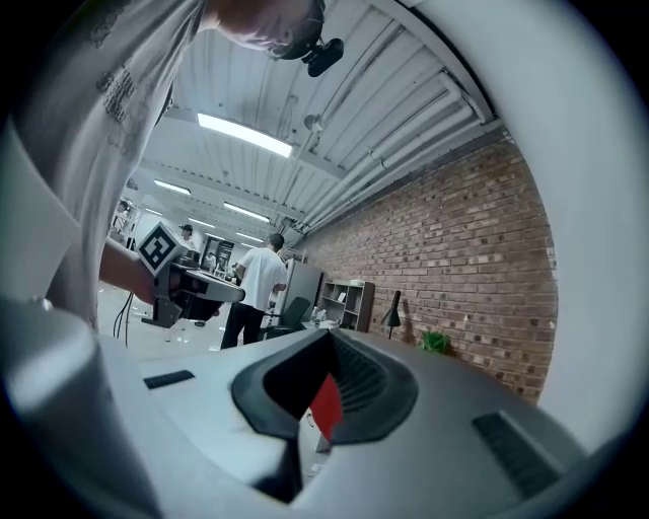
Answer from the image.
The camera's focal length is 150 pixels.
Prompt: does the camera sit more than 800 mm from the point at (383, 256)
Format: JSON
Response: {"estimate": true}

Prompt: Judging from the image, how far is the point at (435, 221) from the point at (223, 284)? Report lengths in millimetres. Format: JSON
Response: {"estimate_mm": 1403}

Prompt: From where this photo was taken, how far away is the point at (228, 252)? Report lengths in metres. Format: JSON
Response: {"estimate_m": 4.916}

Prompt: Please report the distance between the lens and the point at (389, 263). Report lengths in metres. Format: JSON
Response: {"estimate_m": 1.442}

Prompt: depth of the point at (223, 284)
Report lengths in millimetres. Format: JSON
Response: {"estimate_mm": 222}

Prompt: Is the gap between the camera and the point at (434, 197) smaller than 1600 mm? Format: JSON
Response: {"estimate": true}

